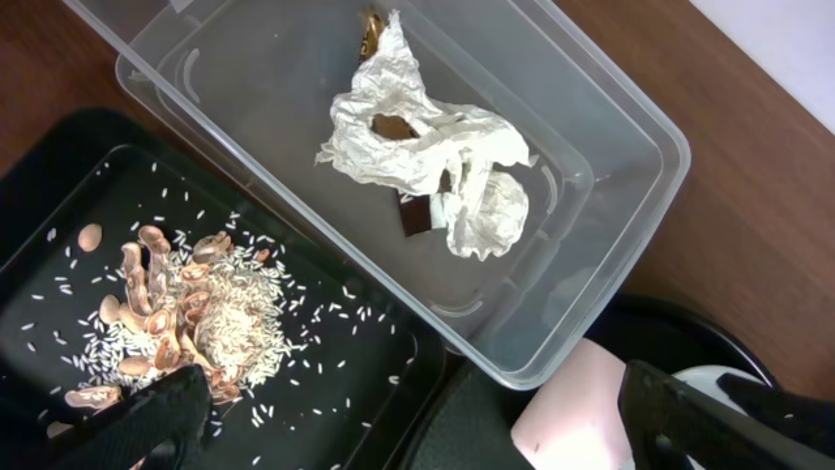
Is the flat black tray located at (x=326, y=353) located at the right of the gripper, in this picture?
nope
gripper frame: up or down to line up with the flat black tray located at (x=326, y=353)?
You'd move down.
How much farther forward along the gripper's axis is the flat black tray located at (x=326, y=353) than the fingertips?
15.6 cm or so.
